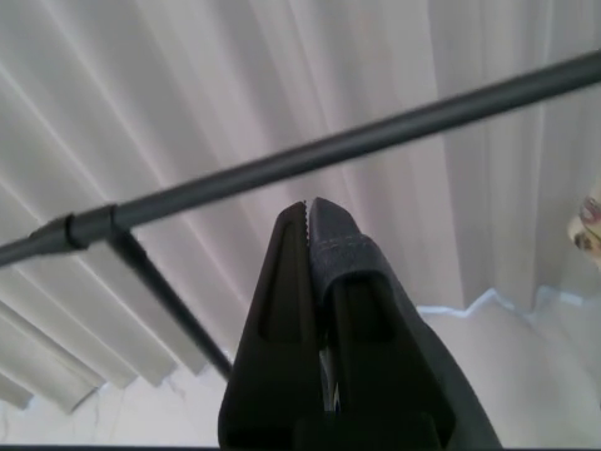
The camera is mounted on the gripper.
[INFO] foreground pick, point (1, 342) vs point (115, 92): point (115, 92)
[INFO] point (364, 57) depth estimate: 85.7 cm
[INFO] point (467, 301) camera range: 137.5 cm
[INFO] measured depth of point (526, 410): 114.6 cm
[INFO] point (554, 241) camera depth: 119.2 cm
[INFO] distance from camera to point (565, 311): 130.7 cm
[INFO] 3D dist point (526, 410) to point (467, 301): 35.0 cm
[INFO] distance point (565, 311) to point (1, 342): 187.2 cm
